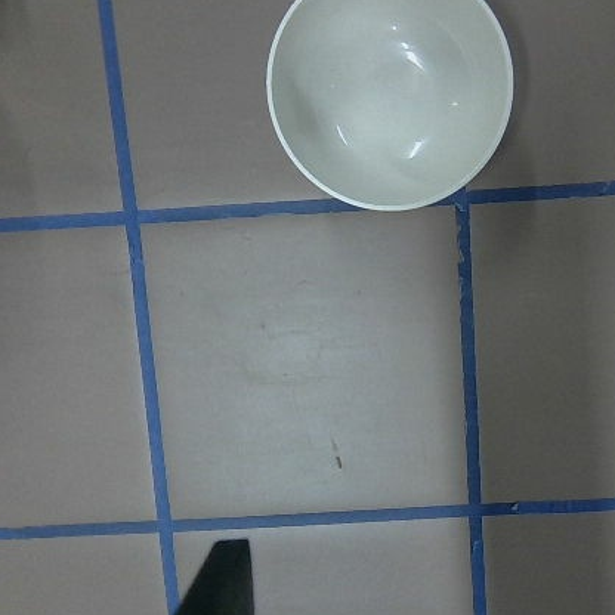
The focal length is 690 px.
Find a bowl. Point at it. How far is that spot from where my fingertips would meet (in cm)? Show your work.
Where the fingertips would meet: at (457, 550), depth ≈ 16.0 cm
Bowl: at (389, 73), depth ≈ 48.1 cm
Forward = object depth - fingertip depth = 48.1 - 16.0 = 32.1 cm
Right of the fingertips ≈ -2.3 cm
Down from the fingertips ≈ -22.0 cm
Straight-line distance = √(forward² + right² + down²) = √(32.1² + (-2.3)² + (-22.0)²) = 39.0 cm
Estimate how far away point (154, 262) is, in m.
0.503
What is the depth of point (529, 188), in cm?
49.5
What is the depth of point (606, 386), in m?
0.513
